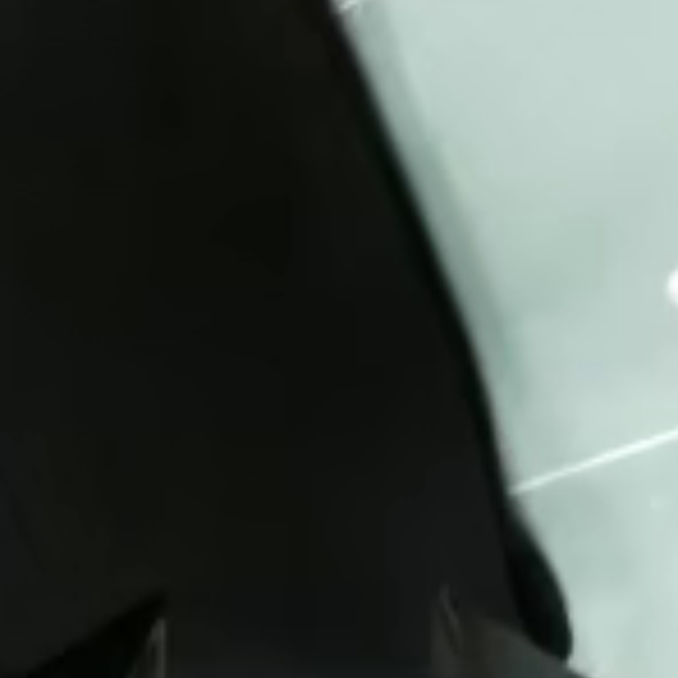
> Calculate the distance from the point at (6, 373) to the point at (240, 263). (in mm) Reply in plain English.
approx 91 millimeters
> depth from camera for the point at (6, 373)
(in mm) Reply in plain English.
About 303 millimeters.
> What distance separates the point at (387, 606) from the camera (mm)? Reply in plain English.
About 260 millimeters from the camera.
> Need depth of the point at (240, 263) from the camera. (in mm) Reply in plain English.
About 256 millimeters.
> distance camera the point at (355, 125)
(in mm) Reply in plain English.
Approximately 239 millimeters.
